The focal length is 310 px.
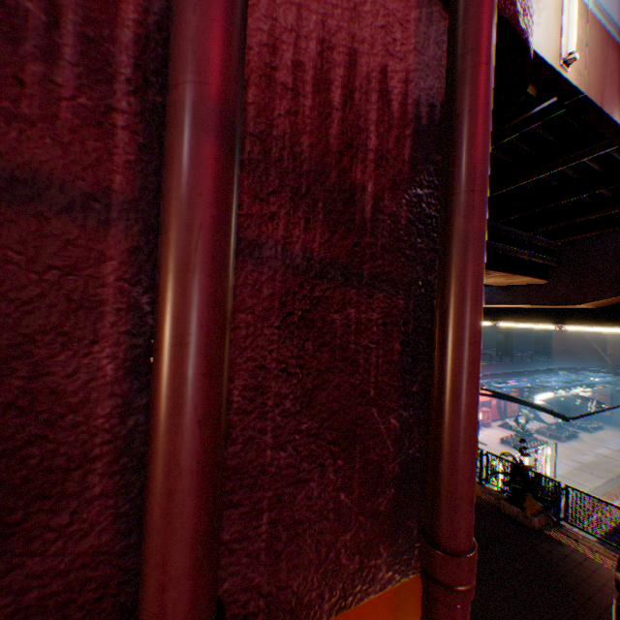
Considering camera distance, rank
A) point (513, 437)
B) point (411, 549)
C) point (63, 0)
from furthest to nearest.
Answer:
point (513, 437) → point (411, 549) → point (63, 0)

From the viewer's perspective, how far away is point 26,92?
0.79m

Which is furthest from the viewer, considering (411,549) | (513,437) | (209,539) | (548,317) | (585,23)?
(513,437)

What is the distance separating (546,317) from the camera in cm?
1164

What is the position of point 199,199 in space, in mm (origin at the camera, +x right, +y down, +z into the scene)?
(-263, -263, 735)

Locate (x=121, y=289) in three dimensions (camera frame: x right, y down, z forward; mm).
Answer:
(-545, -60, 897)

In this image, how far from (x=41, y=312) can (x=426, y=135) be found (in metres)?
1.68

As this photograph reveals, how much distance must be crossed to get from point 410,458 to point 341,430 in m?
0.46

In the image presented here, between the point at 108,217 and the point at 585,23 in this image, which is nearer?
the point at 108,217

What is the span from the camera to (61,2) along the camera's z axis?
82 cm

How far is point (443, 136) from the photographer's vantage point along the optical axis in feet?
4.49

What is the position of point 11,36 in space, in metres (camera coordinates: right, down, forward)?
(-0.75, -0.68, 0.77)

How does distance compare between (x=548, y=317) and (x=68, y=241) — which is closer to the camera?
(x=68, y=241)

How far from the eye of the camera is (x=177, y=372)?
726mm

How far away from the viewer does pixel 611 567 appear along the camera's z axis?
315 inches

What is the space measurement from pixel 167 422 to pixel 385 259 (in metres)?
1.06

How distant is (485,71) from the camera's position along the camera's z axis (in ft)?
4.18

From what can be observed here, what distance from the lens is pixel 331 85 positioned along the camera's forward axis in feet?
4.06

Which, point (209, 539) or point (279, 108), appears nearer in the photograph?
point (209, 539)

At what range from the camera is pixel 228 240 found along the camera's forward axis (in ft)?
2.58

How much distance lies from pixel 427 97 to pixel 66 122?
4.90 ft

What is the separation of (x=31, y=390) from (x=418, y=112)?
5.97 ft

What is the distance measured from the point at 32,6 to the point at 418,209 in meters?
1.44
